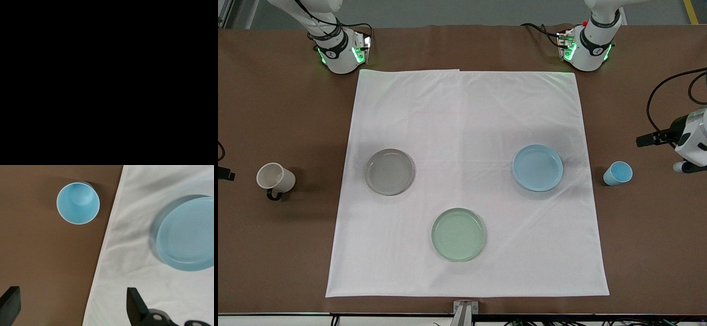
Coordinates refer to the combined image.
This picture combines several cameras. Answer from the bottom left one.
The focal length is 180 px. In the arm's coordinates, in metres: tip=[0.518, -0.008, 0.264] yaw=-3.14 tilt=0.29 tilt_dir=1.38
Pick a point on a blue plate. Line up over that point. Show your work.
Blue plate: pixel (195, 234)
Spot straight below the gripper: (85, 220)
Gap right in the image ≈ 0.253 m
Gap up in the image ≈ -0.052 m
Image right, in the arm's axes = (cos(yaw), sin(yaw)) = (cos(-3.14), sin(-3.14)) = (-1.000, -0.002)
Image up, in the arm's axes = (-sin(yaw), cos(yaw)) = (0.002, -1.000)
Move = gap right × image right + gap up × image up = 0.253 × (-1.000, -0.002) + (-0.052) × (0.002, -1.000) = (-0.253, 0.051) m
Goal = tip + move = (0.518, -0.008) + (-0.253, 0.051) = (0.265, 0.043) m
Distance to move = √((-0.253)² + 0.051²) = 0.258 m
Lined up already (within 0.02 m)? 0.258 ≥ 0.02, so no
